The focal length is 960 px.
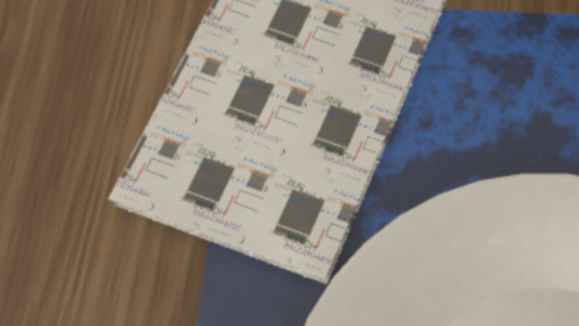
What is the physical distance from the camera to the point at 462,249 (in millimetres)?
491

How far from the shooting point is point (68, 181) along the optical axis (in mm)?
551

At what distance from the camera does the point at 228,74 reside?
21.56 inches

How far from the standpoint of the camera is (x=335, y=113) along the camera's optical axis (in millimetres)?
530

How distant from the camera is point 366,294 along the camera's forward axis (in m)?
0.48

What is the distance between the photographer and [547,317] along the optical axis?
48.2 centimetres

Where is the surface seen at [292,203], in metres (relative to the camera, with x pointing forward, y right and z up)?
(0.515, 0.002, -0.022)

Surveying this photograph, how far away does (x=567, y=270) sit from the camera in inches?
19.12

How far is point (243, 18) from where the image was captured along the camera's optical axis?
0.56 metres

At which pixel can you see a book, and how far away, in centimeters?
(283, 104), 53.7 centimeters
